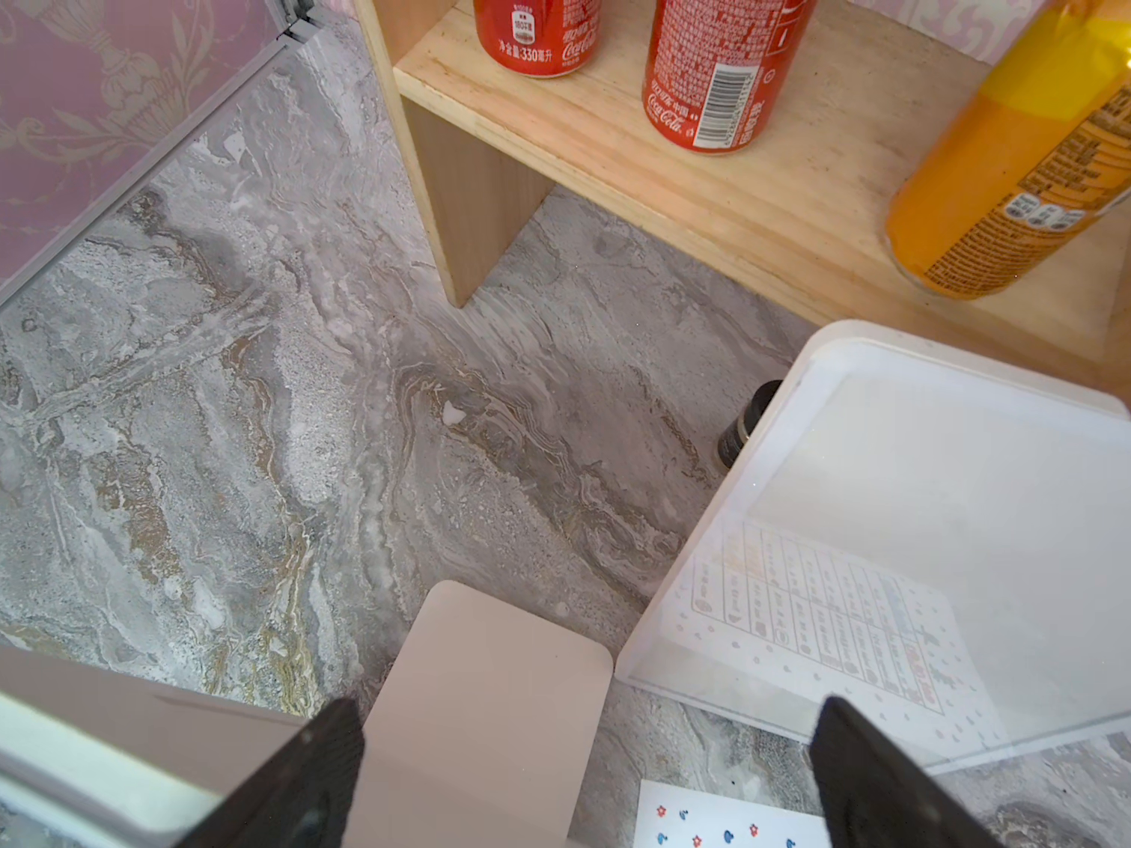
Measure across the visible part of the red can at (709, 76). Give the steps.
Physical size ≈ 6.1 cm
Edge pixels: (646, 76), (785, 76)
Size in pixels = 785 - 646 = 139 px
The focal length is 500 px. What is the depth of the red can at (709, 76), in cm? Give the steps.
Depth = focal length × physical size / size in pixels = 500 × 6.1 / 139 = 21.9 cm
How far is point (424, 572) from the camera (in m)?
0.39
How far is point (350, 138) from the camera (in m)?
0.52
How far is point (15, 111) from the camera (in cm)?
44.5
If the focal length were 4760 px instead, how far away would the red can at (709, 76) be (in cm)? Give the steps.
Depth = focal length × physical size / size in pixels = 4760 × 6.1 / 139 = 208.9 cm
